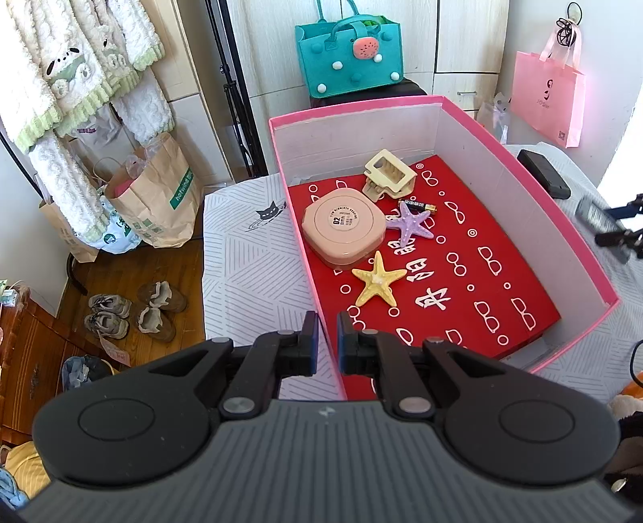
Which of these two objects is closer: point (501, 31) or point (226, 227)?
point (226, 227)

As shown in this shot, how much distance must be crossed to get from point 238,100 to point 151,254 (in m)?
0.77

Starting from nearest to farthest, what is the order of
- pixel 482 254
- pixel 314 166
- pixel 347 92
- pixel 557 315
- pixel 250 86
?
pixel 557 315
pixel 482 254
pixel 314 166
pixel 347 92
pixel 250 86

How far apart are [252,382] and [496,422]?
57 millimetres

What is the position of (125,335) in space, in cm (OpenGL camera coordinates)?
(-77.9, -33.8, -95.2)

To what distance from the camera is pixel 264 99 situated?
0.92 meters

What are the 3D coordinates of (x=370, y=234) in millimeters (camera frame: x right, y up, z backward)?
(43, 13, -277)

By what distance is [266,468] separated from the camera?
4.2 centimetres

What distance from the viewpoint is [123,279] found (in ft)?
3.70

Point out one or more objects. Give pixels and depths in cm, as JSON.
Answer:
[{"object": "purple starfish", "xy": [410, 223], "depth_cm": 30.1}, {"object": "yellow starfish", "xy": [378, 282], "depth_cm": 26.1}, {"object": "red printed floor", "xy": [482, 258], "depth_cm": 26.0}, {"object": "pink compact", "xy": [342, 227], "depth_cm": 28.2}]

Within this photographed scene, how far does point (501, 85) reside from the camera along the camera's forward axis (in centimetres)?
98.9

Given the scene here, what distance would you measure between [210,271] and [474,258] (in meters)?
0.27

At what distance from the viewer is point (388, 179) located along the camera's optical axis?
12.95 inches

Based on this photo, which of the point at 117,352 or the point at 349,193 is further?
the point at 117,352

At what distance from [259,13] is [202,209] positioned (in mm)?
824

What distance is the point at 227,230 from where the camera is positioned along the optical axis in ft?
1.12

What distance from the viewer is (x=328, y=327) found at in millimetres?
250

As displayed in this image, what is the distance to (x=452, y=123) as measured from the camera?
0.30 meters
